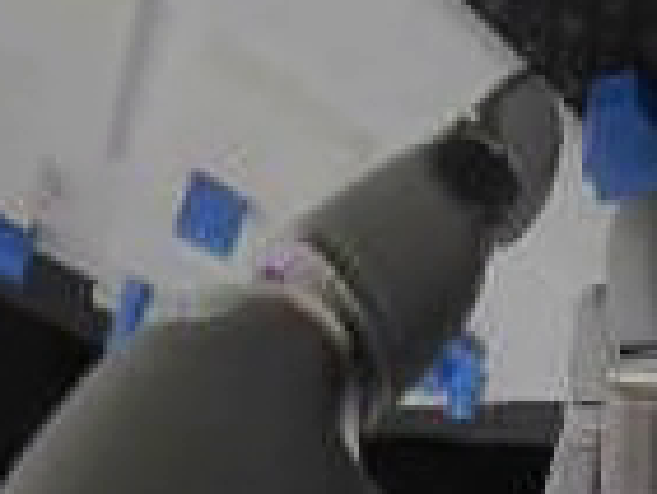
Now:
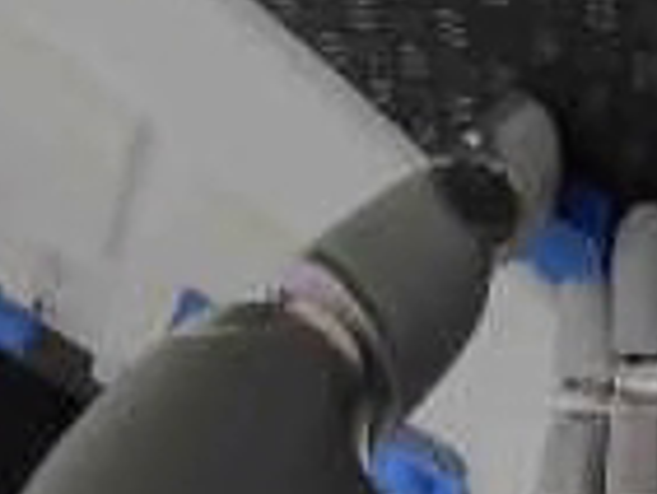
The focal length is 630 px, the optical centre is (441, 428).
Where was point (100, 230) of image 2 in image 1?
[102, 127]
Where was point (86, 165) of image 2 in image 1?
[89, 50]
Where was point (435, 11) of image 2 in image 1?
out of view
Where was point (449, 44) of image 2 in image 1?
out of view
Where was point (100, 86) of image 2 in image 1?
out of view
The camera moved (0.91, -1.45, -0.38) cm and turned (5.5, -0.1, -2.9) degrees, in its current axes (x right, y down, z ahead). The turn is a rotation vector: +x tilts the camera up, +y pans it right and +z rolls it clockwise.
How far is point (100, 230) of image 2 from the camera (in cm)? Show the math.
In image 1: (102, 127)
Lens distortion: too large to triangulate
Depth by eye ≈ 20.7 cm
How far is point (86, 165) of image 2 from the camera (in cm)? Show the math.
In image 1: (89, 50)
Lens distortion: too large to triangulate
Depth by eye ≈ 16.7 cm
